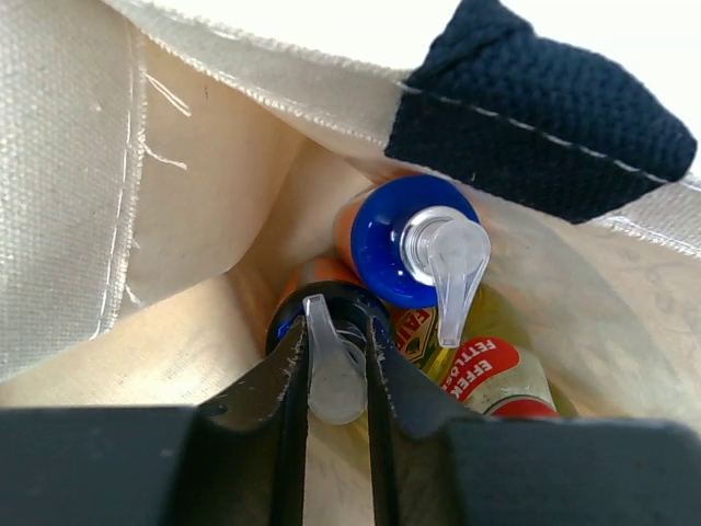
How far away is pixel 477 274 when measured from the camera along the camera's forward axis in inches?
5.36

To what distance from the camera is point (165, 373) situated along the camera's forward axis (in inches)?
5.37

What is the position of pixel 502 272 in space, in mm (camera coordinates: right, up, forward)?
(81, -3, 227)

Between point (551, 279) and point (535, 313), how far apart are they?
0.139 feet

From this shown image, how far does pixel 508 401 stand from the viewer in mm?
143

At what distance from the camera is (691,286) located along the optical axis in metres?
0.13

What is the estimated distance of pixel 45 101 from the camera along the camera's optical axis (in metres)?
0.06

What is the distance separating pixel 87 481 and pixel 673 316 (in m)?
0.17

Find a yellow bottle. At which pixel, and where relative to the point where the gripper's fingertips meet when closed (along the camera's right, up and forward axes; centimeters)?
(487, 367), offset (5.4, -1.7, 0.9)

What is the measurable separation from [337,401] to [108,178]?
3.52 inches

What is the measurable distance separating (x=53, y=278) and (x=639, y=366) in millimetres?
213

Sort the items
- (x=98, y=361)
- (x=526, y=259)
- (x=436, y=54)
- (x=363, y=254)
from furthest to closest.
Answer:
(x=526, y=259) → (x=363, y=254) → (x=98, y=361) → (x=436, y=54)

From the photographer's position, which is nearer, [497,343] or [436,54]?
[436,54]

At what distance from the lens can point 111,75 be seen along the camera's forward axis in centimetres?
7.1

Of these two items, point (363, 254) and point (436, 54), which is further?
point (363, 254)

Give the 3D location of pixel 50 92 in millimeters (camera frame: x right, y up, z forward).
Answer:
(-44, 25, 62)

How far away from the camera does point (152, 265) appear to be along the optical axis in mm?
104

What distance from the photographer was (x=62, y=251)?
73mm
